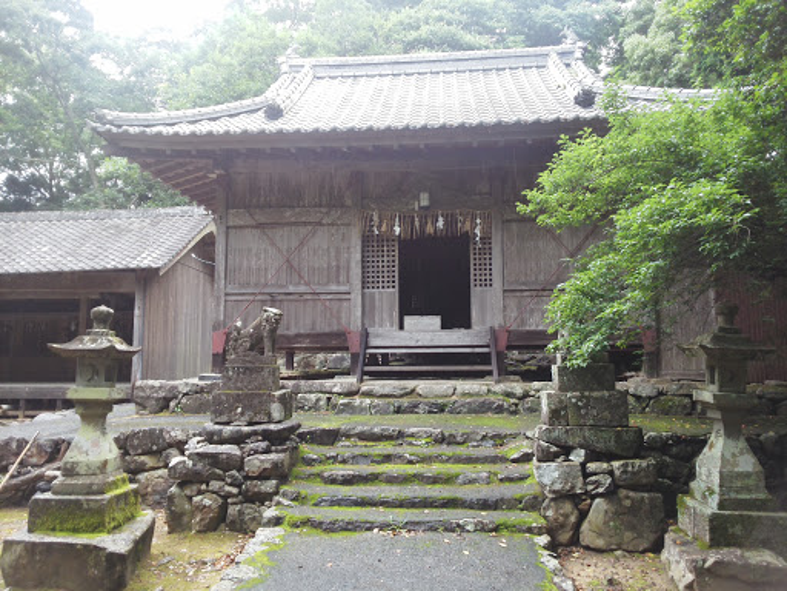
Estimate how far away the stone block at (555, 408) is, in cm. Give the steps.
Edge pixels: (553, 390), (553, 426)
Physical size ≈ 37.6 cm
Size in pixels = 426 - 390 = 36 px
Focal length ≈ 500 px
Depth = focal length · physical size / size in pixels = 500 · 37.6 / 36 = 522.2 cm
